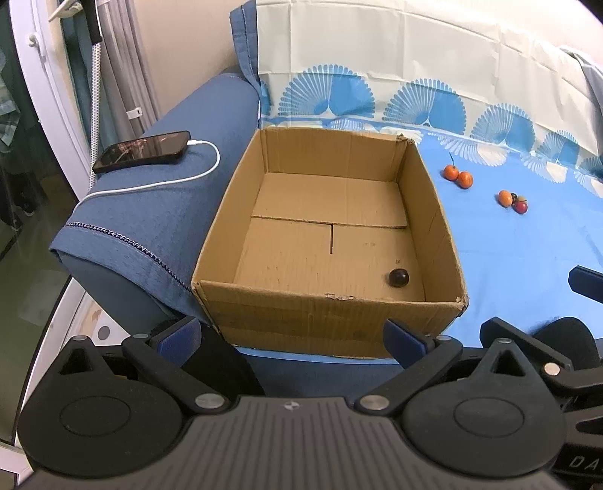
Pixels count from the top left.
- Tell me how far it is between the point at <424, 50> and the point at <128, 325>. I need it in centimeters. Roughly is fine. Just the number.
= 93
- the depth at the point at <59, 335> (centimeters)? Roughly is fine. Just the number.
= 74
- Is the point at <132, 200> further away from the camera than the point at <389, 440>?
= Yes
